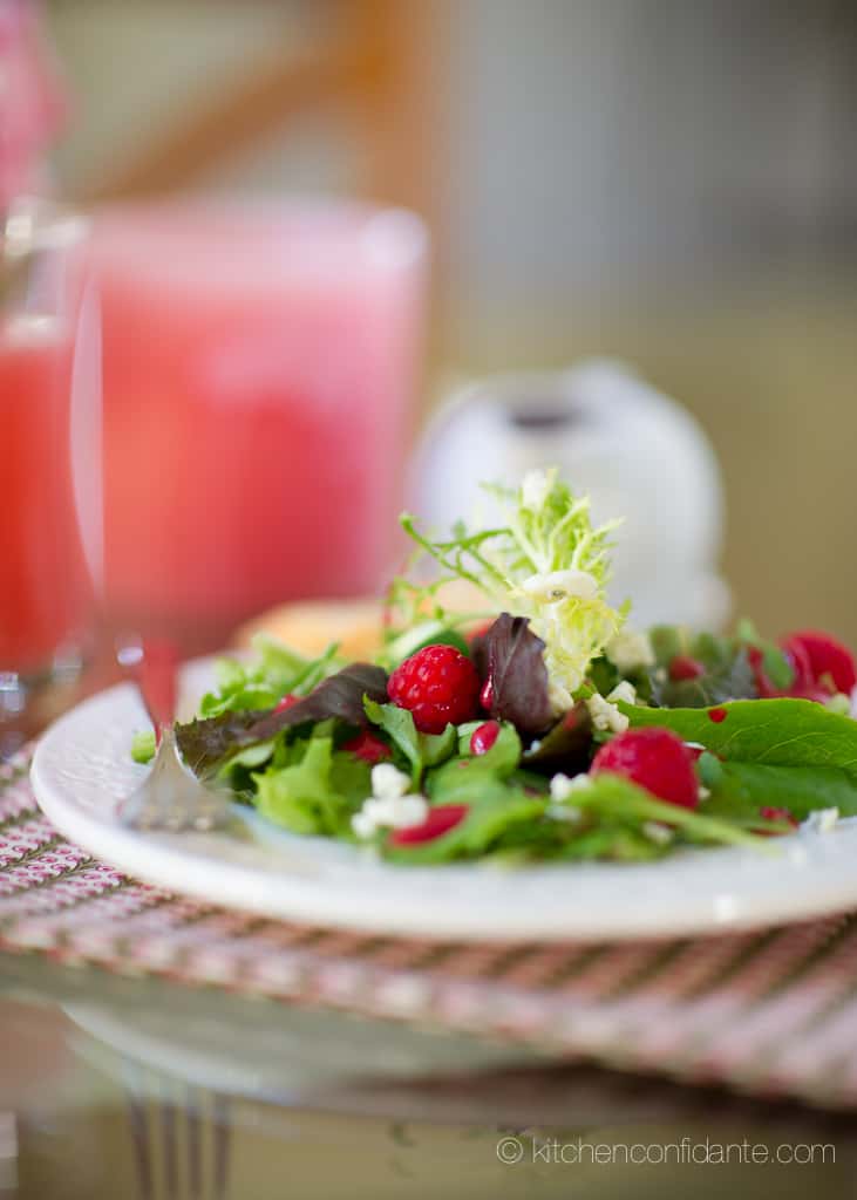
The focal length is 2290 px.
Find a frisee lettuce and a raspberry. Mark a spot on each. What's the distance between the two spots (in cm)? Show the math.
Frisee lettuce: pixel (526, 575), depth ≈ 56.6 cm
Raspberry: pixel (652, 764), depth ≈ 47.7 cm
Offset in the image plane ≈ 4.6 cm
Depth offset = 56.6 - 47.7 = 8.9 cm
Distance = √(offset in the image plane² + depth offset²) = √(4.6² + 8.9²) = 10.0 cm
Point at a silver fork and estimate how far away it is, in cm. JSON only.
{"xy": [167, 769], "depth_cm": 51.0}
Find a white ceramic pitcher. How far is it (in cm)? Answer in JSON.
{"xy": [600, 464], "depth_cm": 81.0}
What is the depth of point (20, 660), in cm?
69.3
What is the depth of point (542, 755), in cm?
49.7
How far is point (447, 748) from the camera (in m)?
0.511
